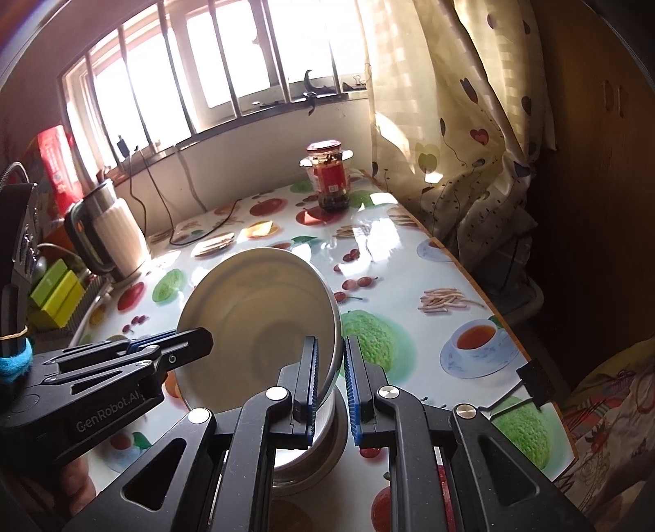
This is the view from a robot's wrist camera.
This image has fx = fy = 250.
Operator: gripper aperture needed for the red-labelled jar?
Robot: 59 millimetres
Operator: Could you estimate how far the kettle is from the camera?
Robot: 393 millimetres
